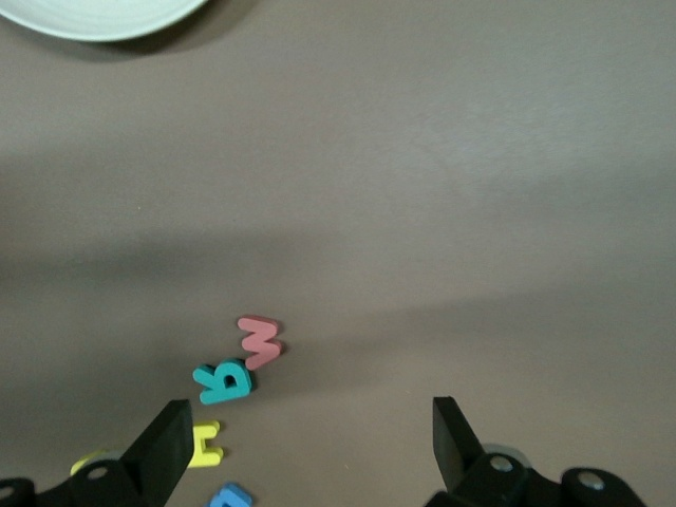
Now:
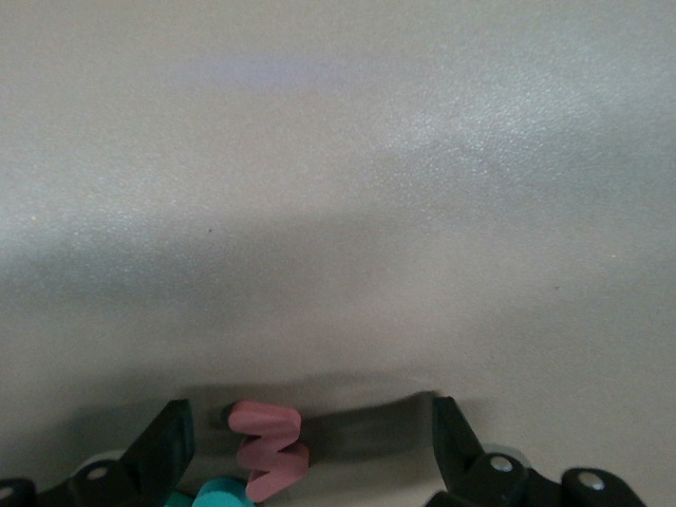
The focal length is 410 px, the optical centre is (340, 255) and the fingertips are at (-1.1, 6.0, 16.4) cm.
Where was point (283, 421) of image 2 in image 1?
[267, 326]
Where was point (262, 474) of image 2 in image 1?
[255, 354]
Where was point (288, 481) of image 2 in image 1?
[269, 358]
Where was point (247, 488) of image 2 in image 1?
[246, 361]
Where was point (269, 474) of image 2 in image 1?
[259, 354]
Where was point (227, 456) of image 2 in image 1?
[235, 345]
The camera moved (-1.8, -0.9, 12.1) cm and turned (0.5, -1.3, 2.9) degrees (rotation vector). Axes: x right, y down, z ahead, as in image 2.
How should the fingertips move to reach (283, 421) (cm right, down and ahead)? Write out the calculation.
In image 1: (267, 326)
Lens distortion: small
Corrected for the turn = (267, 326) rotated by (-0.5, 1.3, -2.9) degrees = (280, 333)
Parallax in y = 333 - 421 = -88 px
Pixels from centre = 333 - 255 = 78 px
Depth = (focal length * move down - pixels from centre * move ahead) / parallax = (410 * (-0.9) - 78 * 12.1) / (-88) = (-369 - 943.8) / (-88) = -1312.8 / (-88) = 14.9 cm
Right of the camera = (x - centre x) * depth / focal length = (283 - 340) * 14.9 / 410 = -2.1 cm
Down from the camera = (y - centre y) * depth / focal length = (421 - 255) * 14.9 / 410 = 6.0 cm
Offset = (right, down, depth) - fingertips = (-2.1, 6.0, 14.9) - (-1.1, 6.0, 16.4) = (-1.0, 0.0, -1.5) cm
If I closed now, would that point be between the fingertips? yes
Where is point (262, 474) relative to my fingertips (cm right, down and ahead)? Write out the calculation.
In image 1: (255, 354)
Lens distortion: small
Corrected for the turn = (255, 354) rotated by (-0.5, 1.3, -2.9) degrees = (270, 361)
Parallax in y = 361 - 474 = -113 px
Pixels from centre = 361 - 255 = 106 px
Depth = (focal length * move down - pixels from centre * move ahead) / parallax = (410 * (-0.9) - 106 * 12.1) / (-113) = (-369 - 1282.6) / (-113) = -1651.6 / (-113) = 14.6 cm
Right of the camera = (x - centre x) * depth / focal length = (262 - 340) * 14.6 / 410 = -2.8 cm
Down from the camera = (y - centre y) * depth / focal length = (474 - 255) * 14.6 / 410 = 7.8 cm
Offset = (right, down, depth) - fingertips = (-2.8, 7.8, 14.6) - (-1.1, 6.0, 16.4) = (-1.7, 1.8, -1.8) cm
If I closed now, would that point be between the fingertips? maybe
